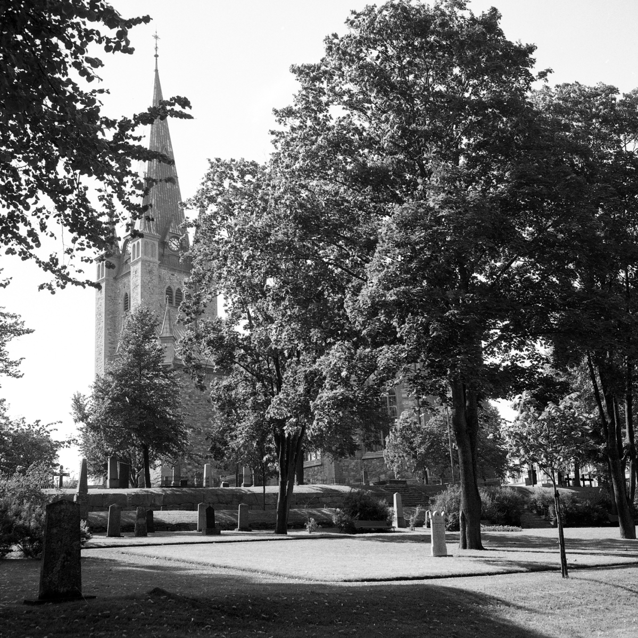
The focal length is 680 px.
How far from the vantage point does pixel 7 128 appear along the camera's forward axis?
853cm

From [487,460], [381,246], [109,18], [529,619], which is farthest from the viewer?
[487,460]

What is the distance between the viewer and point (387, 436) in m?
54.1

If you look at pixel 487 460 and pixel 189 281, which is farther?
pixel 487 460

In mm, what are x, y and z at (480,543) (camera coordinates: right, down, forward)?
(4285, 5941, 17984)

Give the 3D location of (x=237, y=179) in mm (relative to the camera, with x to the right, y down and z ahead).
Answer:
(-3151, -5371, 26109)

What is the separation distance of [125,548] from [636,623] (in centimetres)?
1236

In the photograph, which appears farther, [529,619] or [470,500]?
[470,500]

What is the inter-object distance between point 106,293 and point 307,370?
6392 cm

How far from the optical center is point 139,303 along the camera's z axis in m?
71.7

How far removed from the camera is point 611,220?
19359 millimetres

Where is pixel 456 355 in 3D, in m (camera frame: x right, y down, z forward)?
(3.04, 0.82, 15.02)

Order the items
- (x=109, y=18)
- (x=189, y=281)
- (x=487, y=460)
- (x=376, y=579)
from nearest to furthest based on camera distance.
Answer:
(x=109, y=18), (x=376, y=579), (x=189, y=281), (x=487, y=460)

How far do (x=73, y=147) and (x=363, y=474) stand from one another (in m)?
45.6

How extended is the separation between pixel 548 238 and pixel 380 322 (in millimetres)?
4553

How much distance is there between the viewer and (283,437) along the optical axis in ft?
87.8

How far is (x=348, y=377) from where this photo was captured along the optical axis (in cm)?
1716

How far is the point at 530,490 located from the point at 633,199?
78.4 ft

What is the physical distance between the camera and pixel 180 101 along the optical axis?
941 centimetres

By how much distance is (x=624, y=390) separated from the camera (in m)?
20.9

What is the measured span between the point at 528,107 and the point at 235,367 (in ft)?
50.8

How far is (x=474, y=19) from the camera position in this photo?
60.1 ft

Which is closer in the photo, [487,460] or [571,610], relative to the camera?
[571,610]
